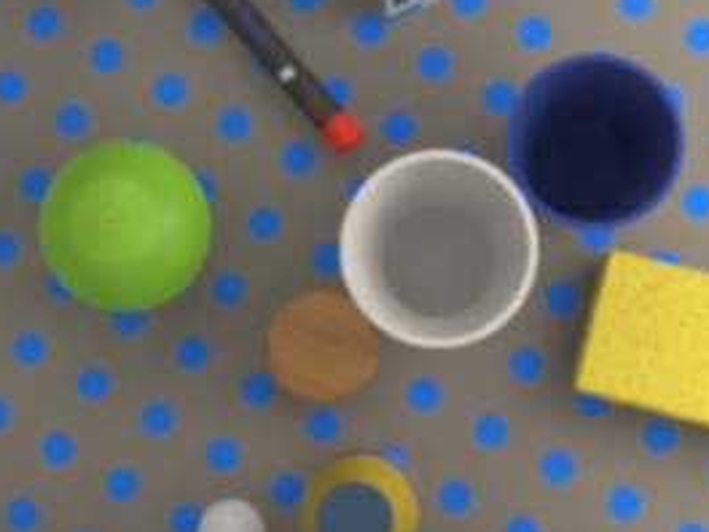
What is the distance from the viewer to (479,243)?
85.6 centimetres

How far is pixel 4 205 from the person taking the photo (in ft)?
2.858

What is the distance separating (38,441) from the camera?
0.864 metres

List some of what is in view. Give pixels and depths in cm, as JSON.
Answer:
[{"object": "cup", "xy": [594, 141], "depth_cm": 85.7}]

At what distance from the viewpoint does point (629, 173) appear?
846 millimetres

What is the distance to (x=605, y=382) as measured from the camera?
82.7cm
